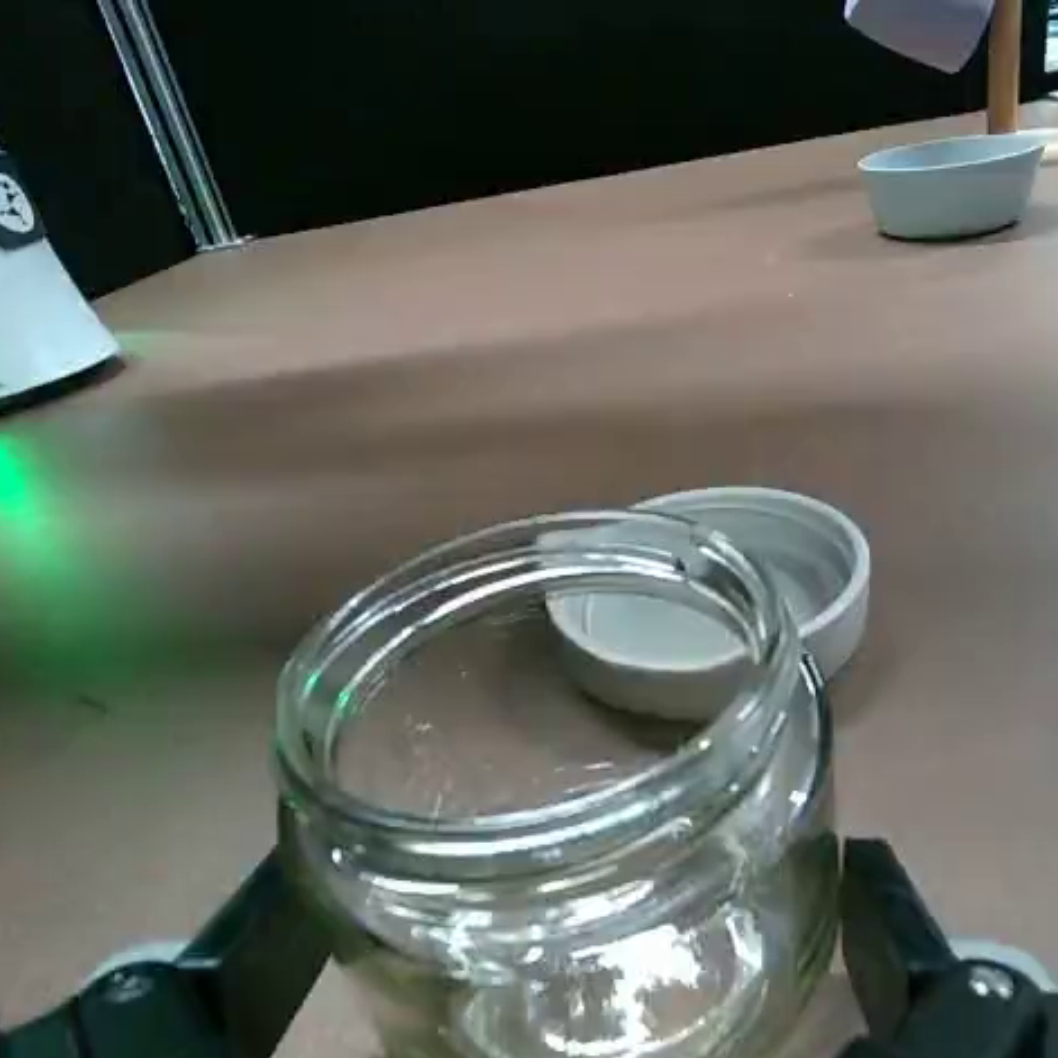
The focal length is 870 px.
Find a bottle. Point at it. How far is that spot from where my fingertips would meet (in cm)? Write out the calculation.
Where the fingertips would meet: at (591, 847), depth ≈ 15.6 cm
Bottle: at (560, 830), depth ≈ 11.2 cm
Ahead = object depth - fingertip depth = 11.2 - 15.6 = -4.4 cm
Right of the fingertips ≈ -0.2 cm
Down from the fingertips ≈ -1.8 cm
Total distance = √(ahead² + right² + down²) = √((-4.4)² + (-0.2)² + (-1.8)²) = 4.8 cm
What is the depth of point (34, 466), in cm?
47.0
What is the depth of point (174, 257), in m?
1.127
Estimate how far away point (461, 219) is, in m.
1.024
